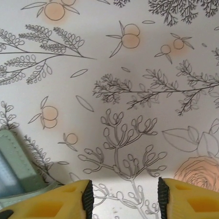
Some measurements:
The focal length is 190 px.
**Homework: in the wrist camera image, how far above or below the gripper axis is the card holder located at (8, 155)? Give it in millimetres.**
Roughly 3 mm up.

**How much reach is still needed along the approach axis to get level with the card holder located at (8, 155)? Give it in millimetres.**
The card holder located at (8, 155): 23 mm.

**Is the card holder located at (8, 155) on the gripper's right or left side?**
Left, that's it.

